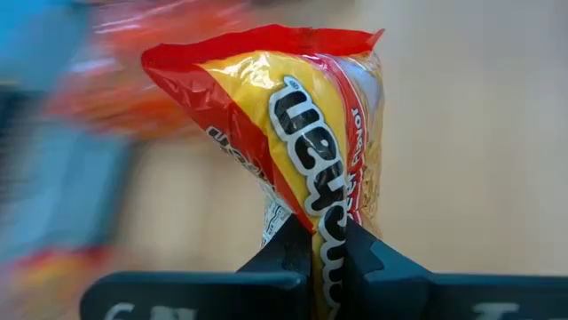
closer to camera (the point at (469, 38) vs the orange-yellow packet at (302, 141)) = the orange-yellow packet at (302, 141)
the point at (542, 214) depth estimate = 9.6 inches
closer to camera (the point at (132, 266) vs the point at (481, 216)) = the point at (481, 216)
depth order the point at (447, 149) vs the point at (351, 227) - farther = the point at (447, 149)
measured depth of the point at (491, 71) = 11.4 inches
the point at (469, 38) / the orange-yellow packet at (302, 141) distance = 12.8 inches
